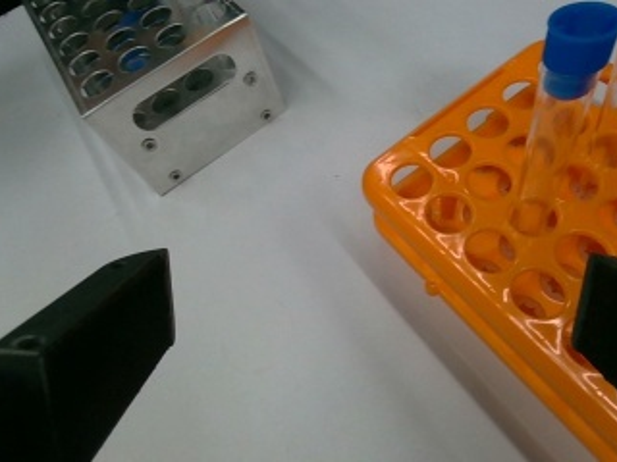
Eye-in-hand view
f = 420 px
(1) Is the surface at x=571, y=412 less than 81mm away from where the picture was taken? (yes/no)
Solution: No
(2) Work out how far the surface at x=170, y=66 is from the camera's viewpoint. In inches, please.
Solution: 8.7in
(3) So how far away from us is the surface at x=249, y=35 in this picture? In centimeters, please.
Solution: 23.3cm
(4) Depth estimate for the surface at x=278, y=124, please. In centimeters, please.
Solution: 28.1cm
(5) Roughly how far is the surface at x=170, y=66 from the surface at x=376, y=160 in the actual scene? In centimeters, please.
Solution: 12.1cm
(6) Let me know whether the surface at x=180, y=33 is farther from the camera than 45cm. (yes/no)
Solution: No
